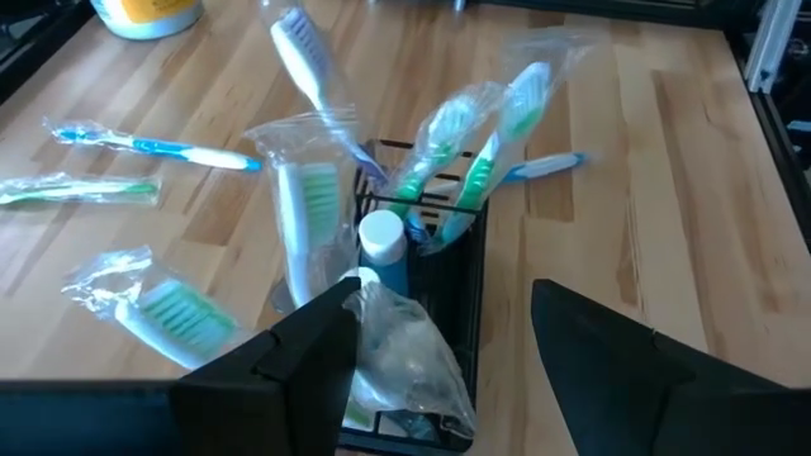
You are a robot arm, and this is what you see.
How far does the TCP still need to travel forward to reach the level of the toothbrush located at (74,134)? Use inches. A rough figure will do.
11 inches or so.
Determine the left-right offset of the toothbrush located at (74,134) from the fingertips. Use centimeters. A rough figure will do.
I'd say 32 centimeters to the left.
